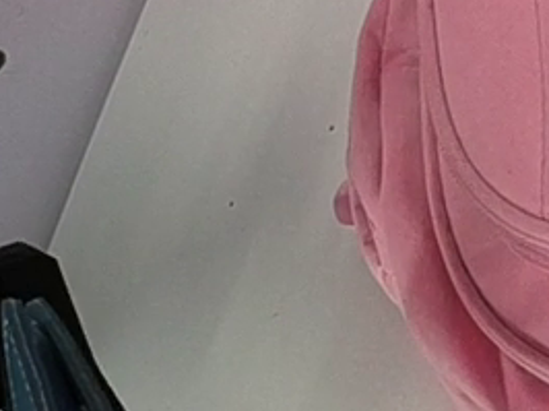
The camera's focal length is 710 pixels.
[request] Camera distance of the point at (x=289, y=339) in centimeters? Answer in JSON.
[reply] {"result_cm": 39.8}
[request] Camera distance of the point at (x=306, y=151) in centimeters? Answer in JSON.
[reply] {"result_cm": 44.6}
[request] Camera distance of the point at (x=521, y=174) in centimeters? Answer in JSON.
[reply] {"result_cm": 17.1}
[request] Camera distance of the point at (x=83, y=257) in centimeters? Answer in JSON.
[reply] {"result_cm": 62.5}
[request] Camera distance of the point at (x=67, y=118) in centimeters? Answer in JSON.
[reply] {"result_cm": 70.8}
